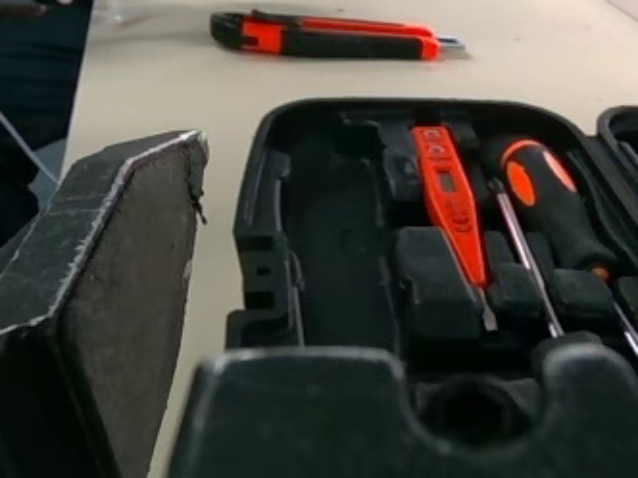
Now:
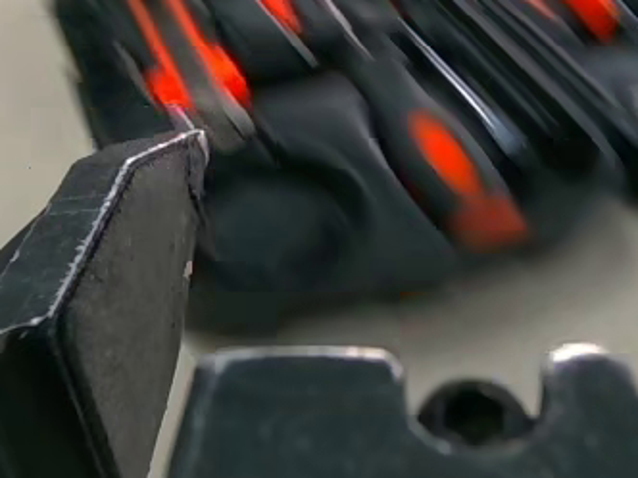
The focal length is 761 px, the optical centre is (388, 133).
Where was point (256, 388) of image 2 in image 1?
on the gripper
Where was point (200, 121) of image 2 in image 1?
hidden
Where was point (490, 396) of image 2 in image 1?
on the gripper
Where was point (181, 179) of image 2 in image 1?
on the gripper
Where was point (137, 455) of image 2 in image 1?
on the gripper
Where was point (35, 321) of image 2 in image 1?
on the gripper
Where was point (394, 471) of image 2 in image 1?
on the gripper
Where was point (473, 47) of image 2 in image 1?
out of view
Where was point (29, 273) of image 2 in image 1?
on the gripper
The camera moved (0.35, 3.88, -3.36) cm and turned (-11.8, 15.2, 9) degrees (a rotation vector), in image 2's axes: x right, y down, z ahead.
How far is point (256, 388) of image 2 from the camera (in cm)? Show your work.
In image 1: it moves with the camera, so can't triangulate
Depth by eye: about 5.2 cm
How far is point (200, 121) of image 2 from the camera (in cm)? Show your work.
In image 1: hidden, so can't triangulate
Depth by eye: about 23.8 cm
